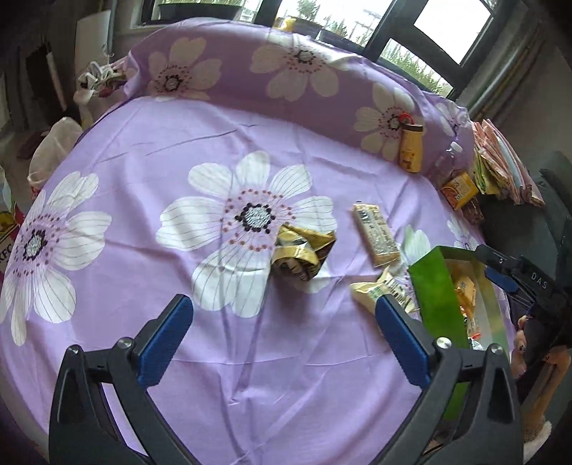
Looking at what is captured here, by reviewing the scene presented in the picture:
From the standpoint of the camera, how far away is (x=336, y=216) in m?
0.337

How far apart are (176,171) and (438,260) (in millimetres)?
405

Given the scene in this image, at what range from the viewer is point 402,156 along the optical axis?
541 millimetres

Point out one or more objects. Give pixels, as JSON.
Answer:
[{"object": "white bin", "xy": [54, 150]}]

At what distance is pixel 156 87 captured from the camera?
1.292 feet

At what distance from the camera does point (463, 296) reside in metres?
0.290

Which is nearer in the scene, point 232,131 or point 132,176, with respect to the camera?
point 132,176

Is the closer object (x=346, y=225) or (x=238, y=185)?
(x=238, y=185)

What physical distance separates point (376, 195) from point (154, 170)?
396 mm

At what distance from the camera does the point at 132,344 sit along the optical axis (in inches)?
2.41

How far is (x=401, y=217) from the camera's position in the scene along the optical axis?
15.45 inches

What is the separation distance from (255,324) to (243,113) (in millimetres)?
415

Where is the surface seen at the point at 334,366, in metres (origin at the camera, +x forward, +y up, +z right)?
(0.207, -0.147, 0.053)

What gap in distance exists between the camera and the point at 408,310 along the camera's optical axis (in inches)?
9.83

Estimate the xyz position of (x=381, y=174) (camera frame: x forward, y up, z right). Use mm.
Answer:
(465, 139, 221)

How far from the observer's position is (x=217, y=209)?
0.893 feet

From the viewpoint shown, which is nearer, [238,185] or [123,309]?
[123,309]

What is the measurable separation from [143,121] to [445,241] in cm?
69.8
